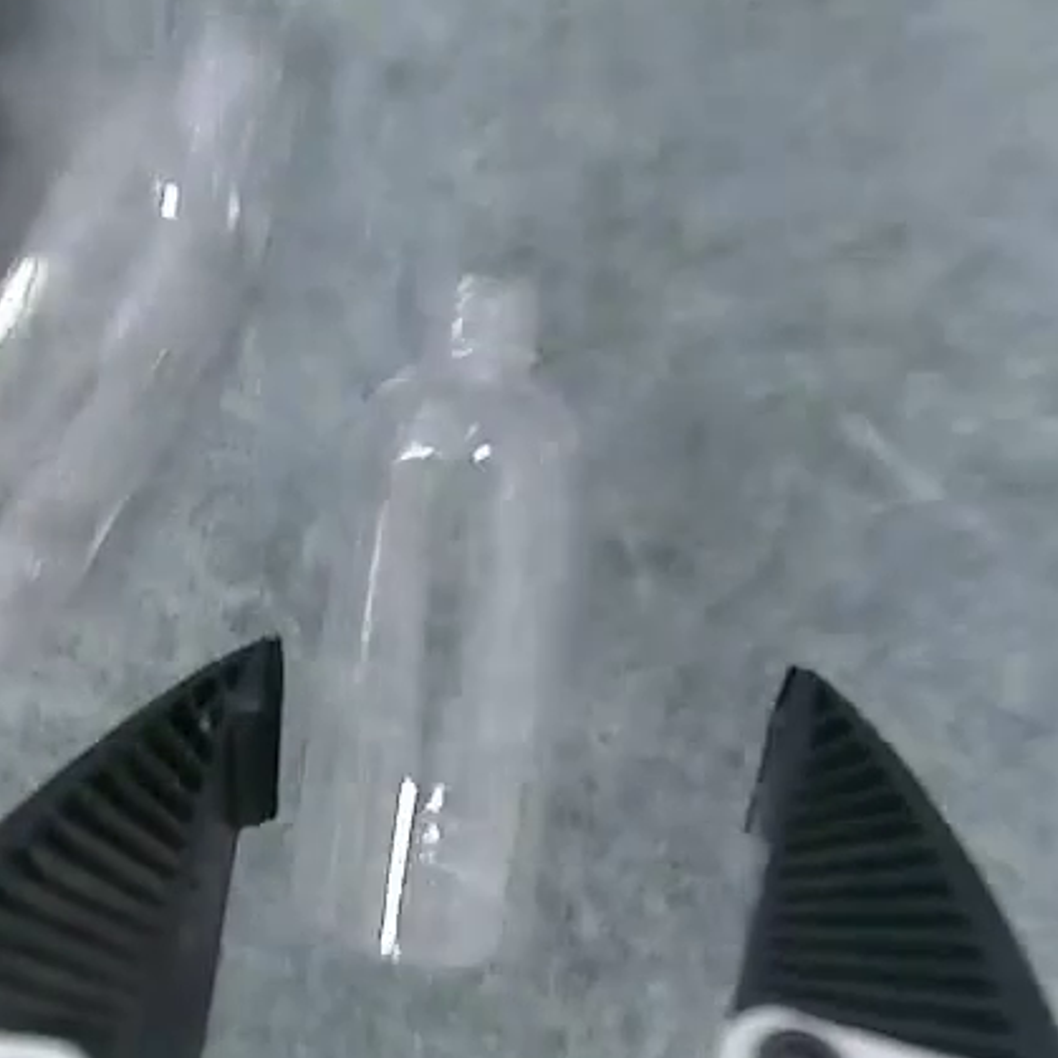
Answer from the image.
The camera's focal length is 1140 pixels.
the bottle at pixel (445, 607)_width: 5 cm.
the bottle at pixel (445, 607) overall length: 13 cm.
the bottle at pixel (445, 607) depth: 22 cm.
